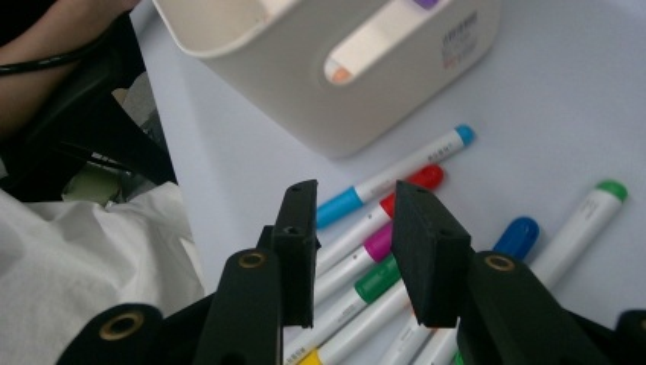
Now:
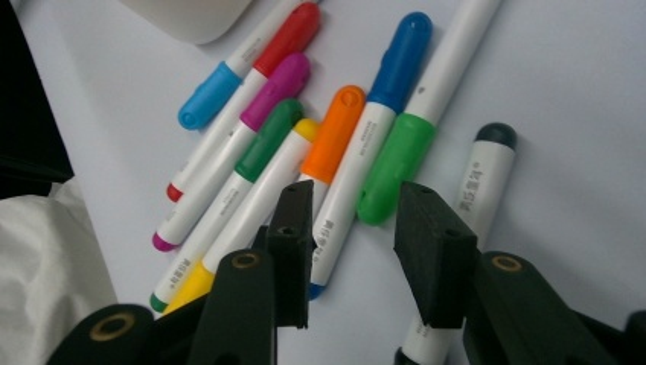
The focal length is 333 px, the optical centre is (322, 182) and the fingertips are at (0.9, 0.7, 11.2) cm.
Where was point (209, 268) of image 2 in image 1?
[323, 360]
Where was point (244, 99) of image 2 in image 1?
[369, 230]
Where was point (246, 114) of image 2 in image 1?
[369, 244]
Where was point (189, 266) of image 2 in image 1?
[304, 353]
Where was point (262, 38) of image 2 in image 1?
[391, 181]
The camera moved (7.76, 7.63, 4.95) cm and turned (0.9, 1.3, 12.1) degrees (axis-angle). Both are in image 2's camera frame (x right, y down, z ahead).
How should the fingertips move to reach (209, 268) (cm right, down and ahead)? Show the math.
Same point in image 1: (323, 360)
Lens distortion: small
Without the rotation = (323, 360) rotated by (-0.9, -1.3, -12.1) degrees = (354, 363)
Shift in x = 354 − 209 = 145 px
Pixels from centre = 354 − 322 = 32 px
Depth = (focal length × move right − pixels from centre × move ahead) ÷ shift = (333 × 7.76 − 32 × 4.95) ÷ 145 = (2584.08 − 158.4) ÷ 145 = 2425.68 ÷ 145 = 16.7 cm
Right of the camera = (x − centre x) × depth ÷ focal length = (209 − 322) × 16.7 ÷ 333 = -5.7 cm
Down from the camera = (y − centre y) × depth ÷ focal length = (268 − 182) × 16.7 ÷ 333 = 4.3 cm
Offset = (right, down, depth) − fingertips = (-5.7, 4.3, 16.7) − (0.9, 0.7, 11.2) = (-6.6, 3.6, 5.5) cm
Would closing now pinch that exact spot? no
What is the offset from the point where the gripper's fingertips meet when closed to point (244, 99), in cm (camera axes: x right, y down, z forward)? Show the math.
Same point in image 1: (369, 230)
Lens distortion: small
Without the rotation = (369, 230) rotated by (-0.9, -1.3, -12.1) degrees = (371, 225)
Shift in x = 371 − 244 = 127 px
Pixels from centre = 371 − 322 = 49 px
Depth = (focal length × move right − pixels from centre × move ahead) ÷ shift = (333 × 7.76 − 49 × 4.95) ÷ 127 = (2584.08 − 242.55) ÷ 127 = 2341.53 ÷ 127 = 18.4 cm
Right of the camera = (x − centre x) × depth ÷ focal length = (244 − 322) × 18.4 ÷ 333 = -4.3 cm
Down from the camera = (y − centre y) × depth ÷ focal length = (99 − 182) × 18.4 ÷ 333 = -4.6 cm
Offset = (right, down, depth) − fingertips = (-4.3, -4.6, 18.4) − (0.9, 0.7, 11.2) = (-5.2, -5.3, 7.2) cm
Would closing now pinch that exact spot? no
